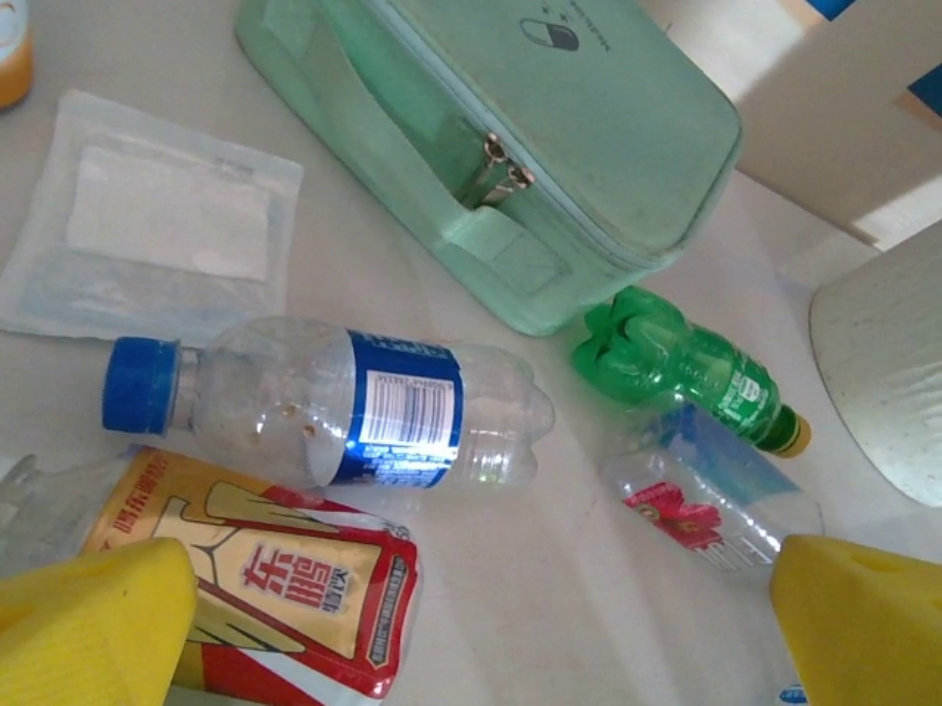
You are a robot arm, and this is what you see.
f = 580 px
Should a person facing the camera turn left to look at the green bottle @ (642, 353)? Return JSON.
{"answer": "yes"}
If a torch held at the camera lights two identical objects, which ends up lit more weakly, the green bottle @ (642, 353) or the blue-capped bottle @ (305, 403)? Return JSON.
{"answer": "the green bottle"}
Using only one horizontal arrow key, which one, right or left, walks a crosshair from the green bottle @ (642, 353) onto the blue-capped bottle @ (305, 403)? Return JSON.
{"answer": "left"}
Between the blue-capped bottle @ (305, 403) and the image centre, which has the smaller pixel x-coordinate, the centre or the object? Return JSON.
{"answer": "the object"}
